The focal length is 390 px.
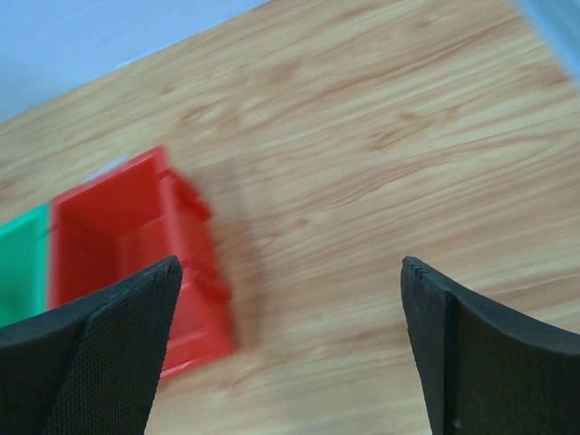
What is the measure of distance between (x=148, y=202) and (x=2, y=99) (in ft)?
1.22

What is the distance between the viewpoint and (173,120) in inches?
18.65

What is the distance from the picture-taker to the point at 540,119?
0.32 meters

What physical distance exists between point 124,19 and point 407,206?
0.43m

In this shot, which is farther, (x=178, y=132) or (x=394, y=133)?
(x=178, y=132)

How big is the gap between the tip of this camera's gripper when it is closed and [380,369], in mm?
171

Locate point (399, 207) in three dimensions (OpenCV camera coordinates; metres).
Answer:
(0.093, -0.008, 0.327)

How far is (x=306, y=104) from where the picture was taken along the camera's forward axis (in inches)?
16.24

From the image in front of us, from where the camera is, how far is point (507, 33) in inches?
14.40

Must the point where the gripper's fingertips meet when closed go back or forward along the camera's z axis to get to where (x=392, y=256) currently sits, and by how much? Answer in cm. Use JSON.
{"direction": "forward", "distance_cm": 16.1}

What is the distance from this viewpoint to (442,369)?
0.334 feet

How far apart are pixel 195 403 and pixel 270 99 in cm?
31.0

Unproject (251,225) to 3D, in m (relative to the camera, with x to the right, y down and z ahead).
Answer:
(-0.036, 0.007, 0.370)

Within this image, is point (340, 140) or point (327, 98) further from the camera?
point (327, 98)

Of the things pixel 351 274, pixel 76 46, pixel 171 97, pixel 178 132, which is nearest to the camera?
pixel 351 274

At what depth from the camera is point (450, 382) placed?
0.10m

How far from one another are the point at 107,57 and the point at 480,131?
493 mm

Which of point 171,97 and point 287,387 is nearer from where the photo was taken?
point 287,387

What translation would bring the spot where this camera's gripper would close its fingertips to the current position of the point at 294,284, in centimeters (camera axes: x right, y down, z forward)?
(0.4, 3.7, 18.0)

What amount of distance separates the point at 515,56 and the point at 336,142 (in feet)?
0.60

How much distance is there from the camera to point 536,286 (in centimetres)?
26.6

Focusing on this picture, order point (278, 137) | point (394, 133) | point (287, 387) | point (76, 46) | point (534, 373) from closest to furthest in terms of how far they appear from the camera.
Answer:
1. point (534, 373)
2. point (287, 387)
3. point (394, 133)
4. point (278, 137)
5. point (76, 46)

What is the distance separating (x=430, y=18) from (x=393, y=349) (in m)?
0.34

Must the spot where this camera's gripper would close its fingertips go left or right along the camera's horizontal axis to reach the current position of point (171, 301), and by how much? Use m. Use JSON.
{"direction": "left", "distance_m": 0.042}

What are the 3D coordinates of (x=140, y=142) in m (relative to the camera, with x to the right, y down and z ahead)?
(-0.180, -0.090, 0.477)

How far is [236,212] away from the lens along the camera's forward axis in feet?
1.25

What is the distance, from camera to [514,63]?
349mm
